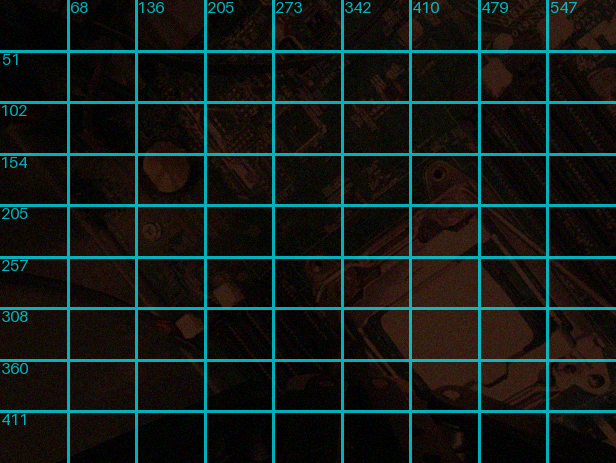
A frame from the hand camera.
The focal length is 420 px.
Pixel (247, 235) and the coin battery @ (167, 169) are 4 cm apart.
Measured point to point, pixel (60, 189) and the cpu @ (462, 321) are 16 cm apart.
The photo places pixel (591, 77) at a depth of 13 cm.
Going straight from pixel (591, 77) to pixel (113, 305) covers 18 cm.
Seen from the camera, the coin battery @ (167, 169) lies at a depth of 16 cm.
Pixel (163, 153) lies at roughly 16 cm from the camera.
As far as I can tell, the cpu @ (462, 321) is 15 cm from the camera.
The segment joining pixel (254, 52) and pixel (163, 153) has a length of 5 cm.
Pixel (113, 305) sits 15 cm from the camera.
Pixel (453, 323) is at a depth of 15 cm.
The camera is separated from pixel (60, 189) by 17 cm.
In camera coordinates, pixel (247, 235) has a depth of 17 cm.
